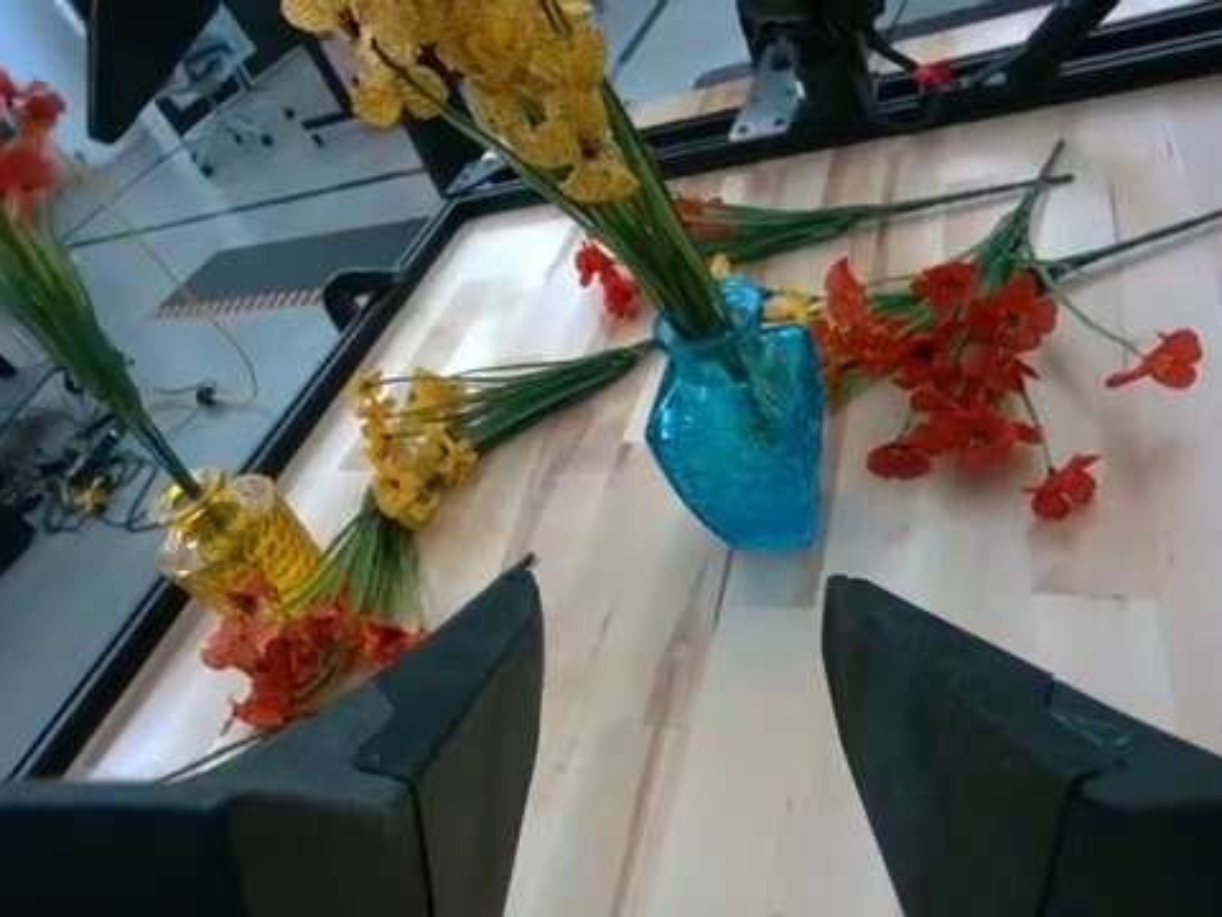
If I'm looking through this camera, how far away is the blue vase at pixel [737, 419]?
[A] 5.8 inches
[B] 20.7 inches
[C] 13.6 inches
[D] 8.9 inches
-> [C] 13.6 inches
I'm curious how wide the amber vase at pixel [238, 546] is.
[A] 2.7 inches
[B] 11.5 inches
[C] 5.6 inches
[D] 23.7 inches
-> [A] 2.7 inches
